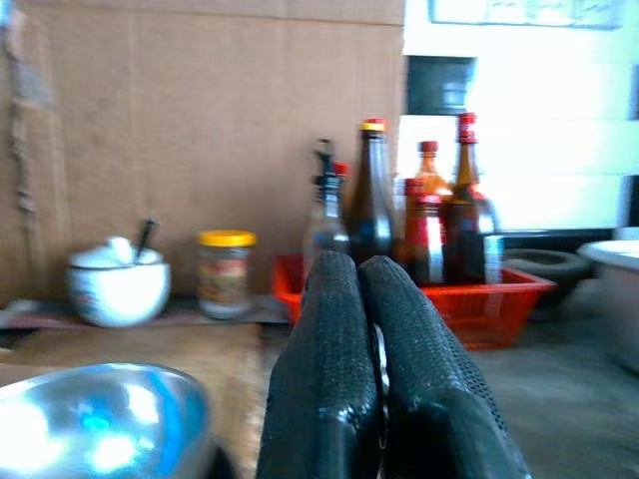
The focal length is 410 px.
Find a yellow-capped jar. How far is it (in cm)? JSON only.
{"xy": [225, 248], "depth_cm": 54.2}
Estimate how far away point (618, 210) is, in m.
0.74
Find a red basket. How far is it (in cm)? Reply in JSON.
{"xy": [486, 314], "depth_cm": 46.0}
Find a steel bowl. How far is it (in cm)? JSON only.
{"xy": [132, 421], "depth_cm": 23.9}
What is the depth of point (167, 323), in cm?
54.2
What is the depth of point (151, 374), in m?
0.26
